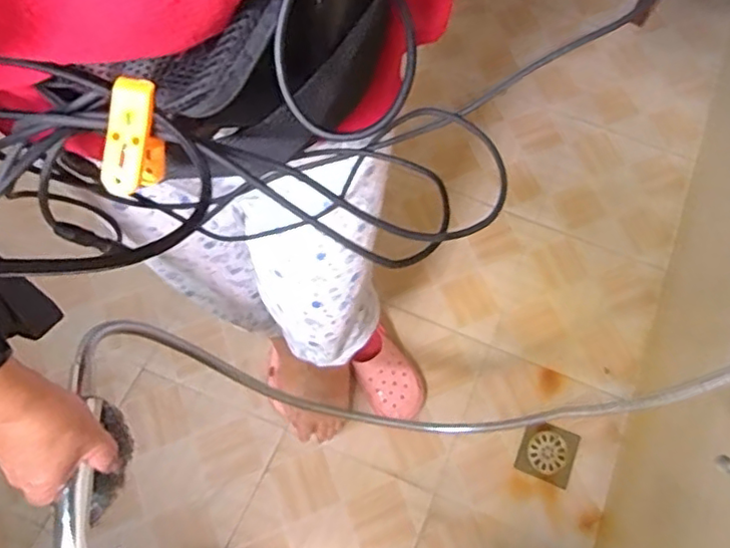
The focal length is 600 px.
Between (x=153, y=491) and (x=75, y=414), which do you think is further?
(x=153, y=491)

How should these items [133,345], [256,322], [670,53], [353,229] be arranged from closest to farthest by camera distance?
[353,229] → [256,322] → [133,345] → [670,53]

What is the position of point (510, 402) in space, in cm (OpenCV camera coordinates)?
(27.8, 24.5, 112.2)

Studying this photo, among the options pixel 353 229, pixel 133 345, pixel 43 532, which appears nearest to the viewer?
pixel 353 229

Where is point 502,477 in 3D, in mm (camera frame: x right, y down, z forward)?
(252, 370, 1079)

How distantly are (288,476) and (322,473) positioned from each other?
6.0 cm

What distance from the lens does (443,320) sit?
1.199m

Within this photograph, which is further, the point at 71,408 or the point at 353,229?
the point at 353,229

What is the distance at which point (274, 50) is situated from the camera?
0.966 ft

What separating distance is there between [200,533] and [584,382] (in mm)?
741

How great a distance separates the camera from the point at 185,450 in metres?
1.136

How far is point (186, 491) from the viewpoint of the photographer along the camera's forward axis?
111.0 centimetres

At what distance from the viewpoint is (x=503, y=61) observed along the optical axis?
148.0cm

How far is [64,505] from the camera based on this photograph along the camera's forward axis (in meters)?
0.533

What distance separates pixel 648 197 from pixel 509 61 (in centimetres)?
50.1

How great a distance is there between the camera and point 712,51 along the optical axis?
1360mm

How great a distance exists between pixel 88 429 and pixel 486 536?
75.3 cm

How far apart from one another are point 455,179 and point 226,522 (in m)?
0.809

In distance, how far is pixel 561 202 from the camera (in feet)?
4.236

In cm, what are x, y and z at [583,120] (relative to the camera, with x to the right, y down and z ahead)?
(52.4, -36.8, 138.7)

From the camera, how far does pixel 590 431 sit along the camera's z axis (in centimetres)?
109.5

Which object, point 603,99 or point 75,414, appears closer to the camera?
point 75,414

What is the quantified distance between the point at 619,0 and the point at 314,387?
1.180 meters
